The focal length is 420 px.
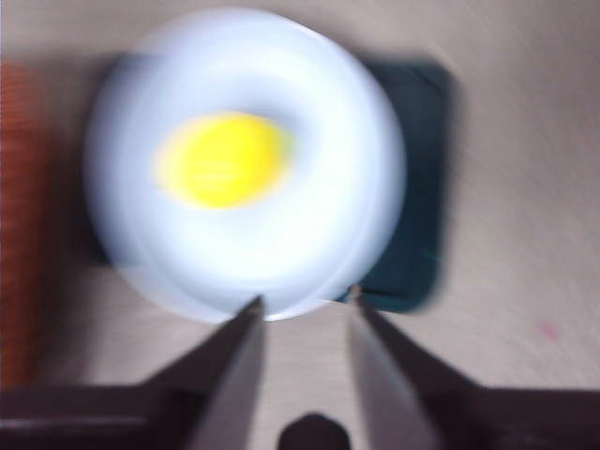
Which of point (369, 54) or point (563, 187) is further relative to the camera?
point (369, 54)

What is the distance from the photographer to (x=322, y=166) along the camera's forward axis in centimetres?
28.4

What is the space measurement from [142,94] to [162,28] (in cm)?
7.2

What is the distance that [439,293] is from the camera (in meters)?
0.268

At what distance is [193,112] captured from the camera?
30.9 cm

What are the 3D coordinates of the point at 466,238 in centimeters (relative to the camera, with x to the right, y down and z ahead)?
(10.1, 0.9, 27.0)

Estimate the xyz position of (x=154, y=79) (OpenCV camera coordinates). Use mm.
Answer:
(-105, -99, 290)

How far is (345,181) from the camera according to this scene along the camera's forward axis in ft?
0.914

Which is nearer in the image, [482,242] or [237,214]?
[482,242]

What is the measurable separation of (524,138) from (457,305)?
0.370 ft

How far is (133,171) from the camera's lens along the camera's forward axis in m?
0.299

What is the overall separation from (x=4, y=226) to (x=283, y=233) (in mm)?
177

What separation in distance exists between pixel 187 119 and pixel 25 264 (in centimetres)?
14.5

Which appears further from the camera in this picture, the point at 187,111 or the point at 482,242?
the point at 187,111

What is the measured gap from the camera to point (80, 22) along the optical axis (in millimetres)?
346

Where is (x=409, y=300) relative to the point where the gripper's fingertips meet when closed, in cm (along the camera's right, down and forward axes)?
(6.4, 1.9, 14.6)

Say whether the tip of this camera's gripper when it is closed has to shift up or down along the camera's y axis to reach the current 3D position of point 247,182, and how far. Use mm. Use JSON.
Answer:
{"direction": "up", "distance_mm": 54}

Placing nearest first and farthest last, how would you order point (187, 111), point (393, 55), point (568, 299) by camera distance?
point (568, 299)
point (393, 55)
point (187, 111)

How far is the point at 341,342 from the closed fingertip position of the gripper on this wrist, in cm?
16.9

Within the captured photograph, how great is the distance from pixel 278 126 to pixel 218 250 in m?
0.097

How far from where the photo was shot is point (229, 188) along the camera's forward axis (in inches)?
9.81

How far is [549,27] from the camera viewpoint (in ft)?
0.870

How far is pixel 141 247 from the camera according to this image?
0.289 m

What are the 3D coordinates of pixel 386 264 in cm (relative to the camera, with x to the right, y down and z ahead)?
(5.1, 2.7, 27.4)

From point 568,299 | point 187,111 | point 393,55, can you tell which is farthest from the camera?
point 187,111

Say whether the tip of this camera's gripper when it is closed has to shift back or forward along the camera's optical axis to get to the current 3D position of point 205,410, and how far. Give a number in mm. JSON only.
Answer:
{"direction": "back", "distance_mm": 48}

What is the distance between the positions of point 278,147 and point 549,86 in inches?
6.82
